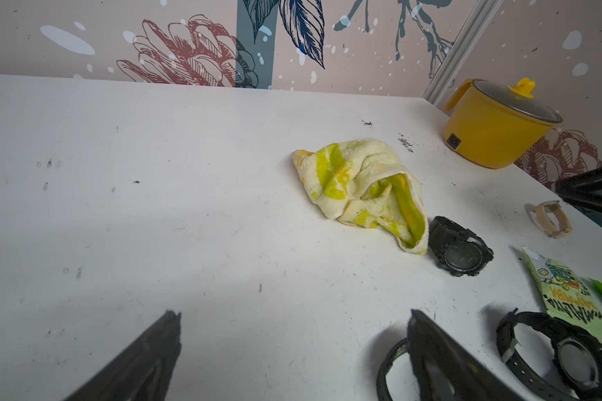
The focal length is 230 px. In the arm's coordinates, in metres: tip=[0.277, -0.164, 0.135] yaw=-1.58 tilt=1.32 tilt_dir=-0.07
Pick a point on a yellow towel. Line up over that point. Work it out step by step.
Yellow towel: at (359, 183)
Going straight down, the gripper lands at: (254, 389)
Offset right in the image ≈ 0.113 m
Offset up in the image ≈ 0.201 m
Image right, in the arm's axes = (cos(yaw), sin(yaw)) = (cos(-1.58), sin(-1.58)) = (-0.009, -1.000)
Image up, in the arm's axes = (-sin(yaw), cos(yaw)) = (1.000, -0.009)
Move = offset right × image right + offset up × image up = 0.113 × (-0.009, -1.000) + 0.201 × (1.000, -0.009) = (0.200, -0.115) m
New position = tip + move = (0.277, -0.164) + (0.200, -0.115) = (0.477, -0.279) m
Length of the move = √(0.200² + (-0.115)²) = 0.231 m
Lined up to begin with (within 0.02 m)? 0.231 ≥ 0.02, so no
